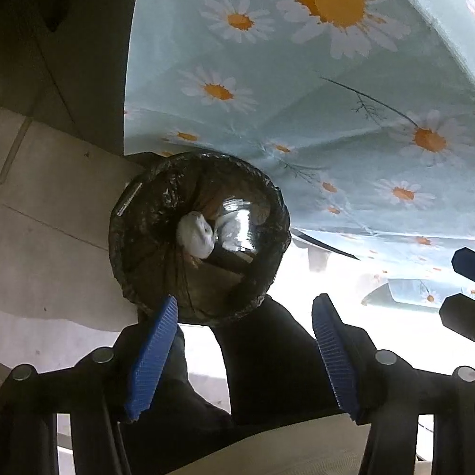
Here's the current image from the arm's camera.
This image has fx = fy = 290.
Q: What's the distance to the white tissue located at (194, 230) from the camera position?
A: 458 mm
Q: What would you say the width of the white tissue located at (194, 230) is?
A: 73 mm
